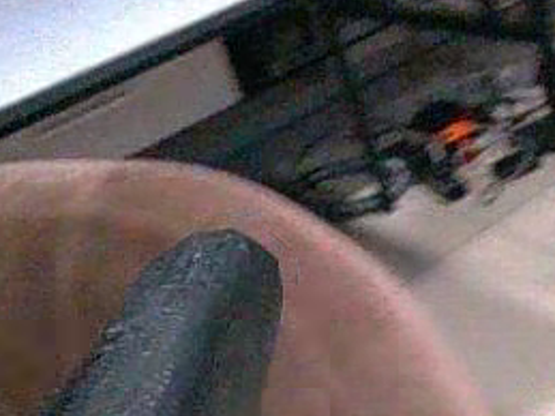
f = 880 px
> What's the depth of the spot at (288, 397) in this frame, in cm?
About 47.2 cm
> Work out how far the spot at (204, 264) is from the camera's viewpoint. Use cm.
About 8.9 cm
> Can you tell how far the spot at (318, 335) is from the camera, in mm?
About 479 mm
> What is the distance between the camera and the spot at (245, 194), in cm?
About 57.4 cm
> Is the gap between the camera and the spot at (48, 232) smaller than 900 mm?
Yes
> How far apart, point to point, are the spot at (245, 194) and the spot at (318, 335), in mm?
About 130 mm
